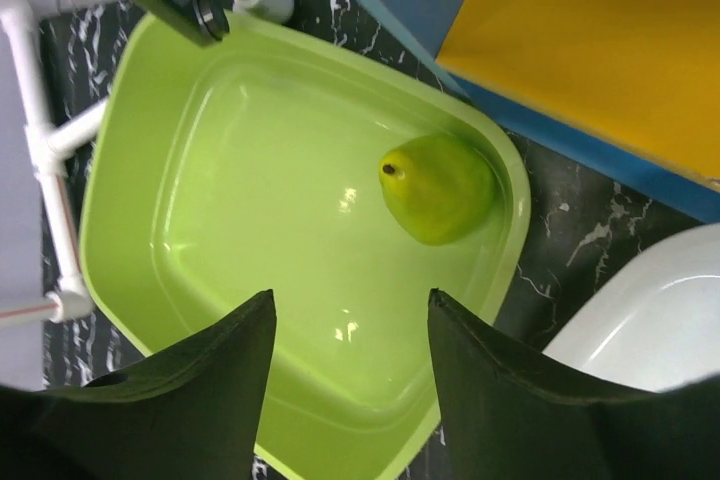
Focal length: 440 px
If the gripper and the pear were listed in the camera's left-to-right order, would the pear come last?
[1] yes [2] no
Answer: [1] yes
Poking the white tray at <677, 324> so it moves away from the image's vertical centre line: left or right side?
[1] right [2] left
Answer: [2] left
